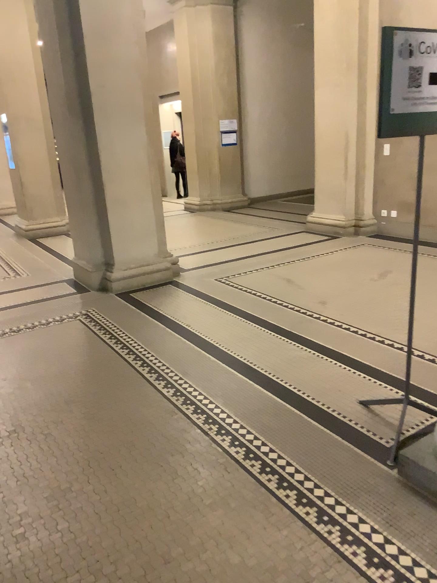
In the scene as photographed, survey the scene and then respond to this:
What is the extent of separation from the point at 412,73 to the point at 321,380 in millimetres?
1759

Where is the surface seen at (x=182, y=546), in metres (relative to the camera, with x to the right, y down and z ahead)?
(-0.13, 0.98, 1.81)

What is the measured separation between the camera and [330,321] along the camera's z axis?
3.84m

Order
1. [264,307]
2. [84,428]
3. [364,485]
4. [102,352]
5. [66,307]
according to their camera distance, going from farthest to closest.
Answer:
[66,307]
[264,307]
[102,352]
[84,428]
[364,485]

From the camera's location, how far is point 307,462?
223 cm

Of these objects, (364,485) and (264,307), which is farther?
(264,307)

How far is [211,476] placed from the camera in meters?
2.18

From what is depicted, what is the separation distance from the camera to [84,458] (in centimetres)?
237

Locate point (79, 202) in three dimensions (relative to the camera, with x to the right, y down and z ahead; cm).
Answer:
(-143, -85, 500)

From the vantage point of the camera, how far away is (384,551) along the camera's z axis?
1.74m

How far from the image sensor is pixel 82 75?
4680mm

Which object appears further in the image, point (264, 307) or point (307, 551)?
point (264, 307)

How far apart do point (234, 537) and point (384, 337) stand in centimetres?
206

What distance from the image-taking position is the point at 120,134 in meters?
4.82

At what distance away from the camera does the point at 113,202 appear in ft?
16.3

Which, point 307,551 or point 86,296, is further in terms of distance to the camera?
point 86,296

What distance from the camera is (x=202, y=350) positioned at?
3.50 m

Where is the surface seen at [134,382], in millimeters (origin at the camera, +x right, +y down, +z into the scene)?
(-535, 626, 3104)

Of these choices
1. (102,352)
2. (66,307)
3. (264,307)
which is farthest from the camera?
(66,307)

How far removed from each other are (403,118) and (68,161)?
3.78 meters

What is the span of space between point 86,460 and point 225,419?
0.75m

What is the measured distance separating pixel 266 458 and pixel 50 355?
1.99 m

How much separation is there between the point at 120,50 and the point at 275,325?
3.02 metres
